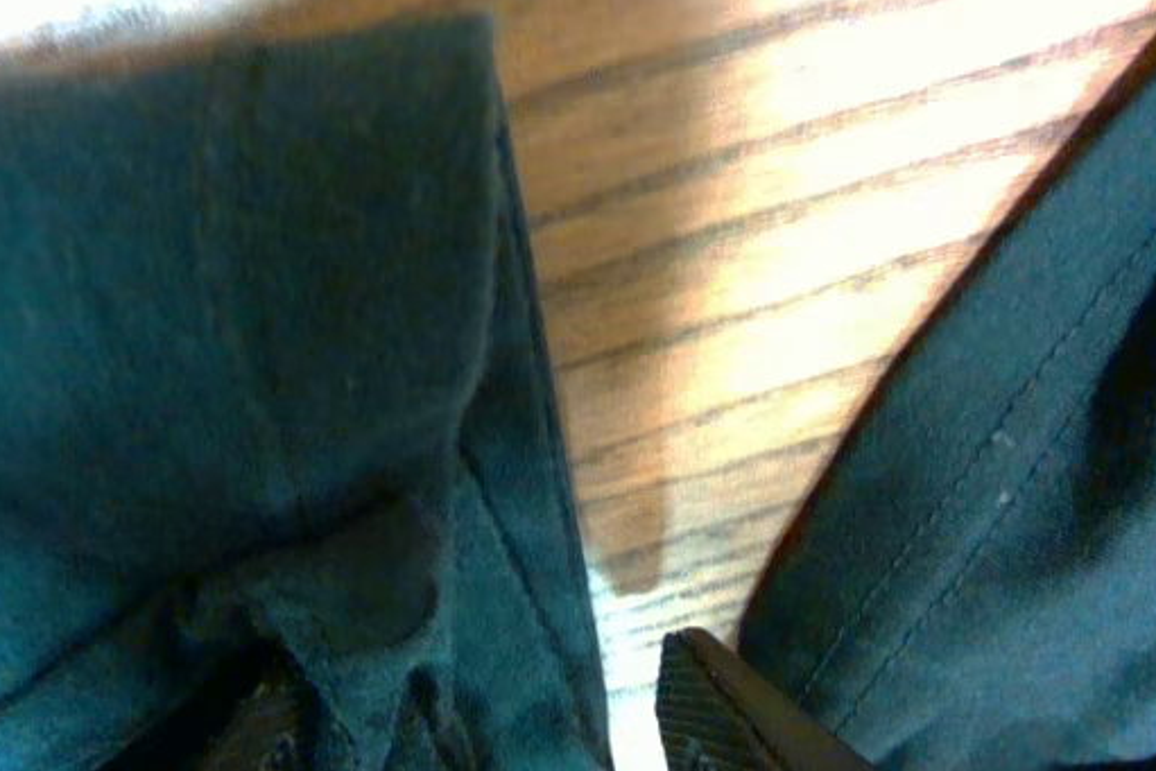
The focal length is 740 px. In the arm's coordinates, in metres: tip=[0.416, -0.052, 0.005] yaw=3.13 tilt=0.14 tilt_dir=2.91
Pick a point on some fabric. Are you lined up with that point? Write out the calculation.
Fabric: pixel (164, 414)
Going straight down, the gripper lands at: (479, 634)
Offset right in the picture ≈ -0.035 m
Offset up in the picture ≈ 0.035 m
Picture right, in the arm's axes = (cos(yaw), sin(yaw)) = (cos(3.13), sin(3.13)) = (-1.000, 0.012)
Picture up, in the arm's axes = (-sin(yaw), cos(yaw)) = (-0.012, -1.000)
Move = offset right · picture right + offset up · picture up = -0.035 · (-1.000, 0.012) + 0.035 · (-0.012, -1.000) = (0.035, -0.035) m
Goal = tip + move = (0.416, -0.052) + (0.035, -0.035) = (0.451, -0.087) m
Distance to move = √(0.035² + (-0.035)²) = 0.049 m
Lined up (within 0.02 m)? 0.049 ≥ 0.02, so no
